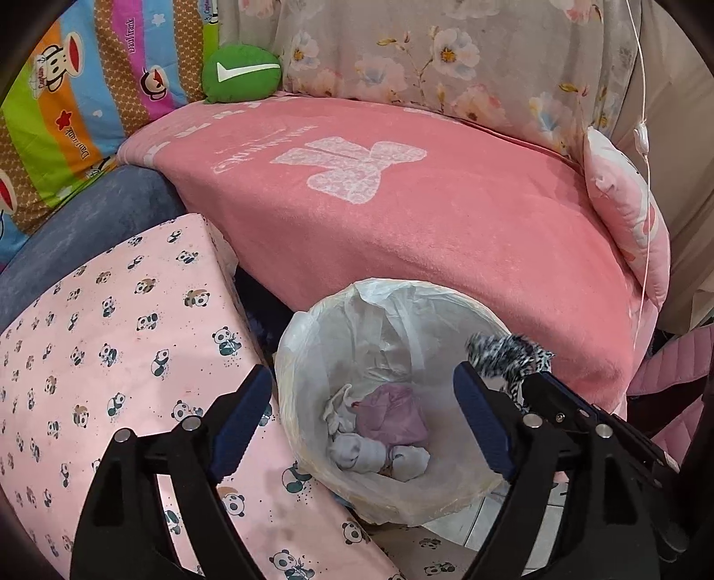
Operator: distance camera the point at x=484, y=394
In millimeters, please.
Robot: 90 mm
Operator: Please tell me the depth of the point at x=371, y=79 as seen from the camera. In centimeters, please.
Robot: 74 cm
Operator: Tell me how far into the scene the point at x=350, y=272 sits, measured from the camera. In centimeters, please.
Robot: 38 cm
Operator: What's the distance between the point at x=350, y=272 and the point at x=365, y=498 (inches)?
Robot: 11 in
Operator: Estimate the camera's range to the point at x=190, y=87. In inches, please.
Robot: 28 in
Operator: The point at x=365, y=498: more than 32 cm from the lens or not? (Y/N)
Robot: N
